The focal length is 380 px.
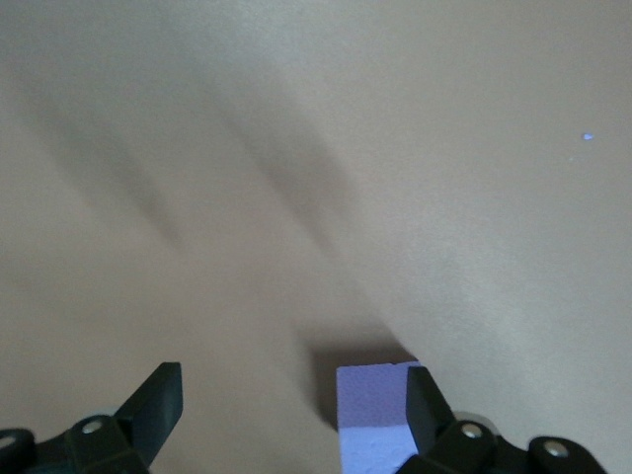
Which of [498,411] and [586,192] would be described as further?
[498,411]

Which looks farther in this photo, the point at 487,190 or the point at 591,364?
the point at 591,364

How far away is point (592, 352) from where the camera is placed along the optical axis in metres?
0.263

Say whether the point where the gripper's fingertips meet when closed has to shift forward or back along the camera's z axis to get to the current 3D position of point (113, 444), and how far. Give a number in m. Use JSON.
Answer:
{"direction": "back", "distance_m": 0.069}

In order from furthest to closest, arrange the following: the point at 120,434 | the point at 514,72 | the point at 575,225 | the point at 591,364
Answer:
the point at 591,364 → the point at 575,225 → the point at 514,72 → the point at 120,434

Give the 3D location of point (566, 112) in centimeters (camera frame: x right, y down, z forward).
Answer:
(14.6, -7.6, 22.3)

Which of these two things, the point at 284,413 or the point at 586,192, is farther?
the point at 284,413

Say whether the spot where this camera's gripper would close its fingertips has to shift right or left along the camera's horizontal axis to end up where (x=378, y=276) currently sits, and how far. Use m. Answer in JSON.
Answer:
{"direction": "right", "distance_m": 0.050}

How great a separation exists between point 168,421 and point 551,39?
26.9cm

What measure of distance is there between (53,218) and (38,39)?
107 mm

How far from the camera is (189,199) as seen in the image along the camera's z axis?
0.796 ft

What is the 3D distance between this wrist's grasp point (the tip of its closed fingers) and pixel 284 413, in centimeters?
13.5

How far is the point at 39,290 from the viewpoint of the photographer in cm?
26.1

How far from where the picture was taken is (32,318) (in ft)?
0.875

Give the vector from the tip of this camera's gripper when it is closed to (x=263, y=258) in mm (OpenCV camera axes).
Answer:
(-26, -51, 87)

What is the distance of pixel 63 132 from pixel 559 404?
15.03 inches

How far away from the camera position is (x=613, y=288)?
9.86 inches

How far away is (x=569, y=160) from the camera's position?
230 mm

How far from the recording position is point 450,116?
226 mm

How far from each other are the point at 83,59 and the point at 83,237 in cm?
10.9

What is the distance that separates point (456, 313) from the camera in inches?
10.16

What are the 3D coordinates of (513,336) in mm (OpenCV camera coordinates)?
(134, 65, 261)

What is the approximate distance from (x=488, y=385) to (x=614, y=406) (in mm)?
93

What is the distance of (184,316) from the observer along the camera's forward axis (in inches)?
10.38

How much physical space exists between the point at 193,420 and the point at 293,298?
12.6cm

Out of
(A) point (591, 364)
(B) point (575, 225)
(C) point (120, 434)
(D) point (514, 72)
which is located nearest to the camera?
(C) point (120, 434)

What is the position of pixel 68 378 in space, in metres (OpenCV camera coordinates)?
(-0.184, 0.101, 0.279)
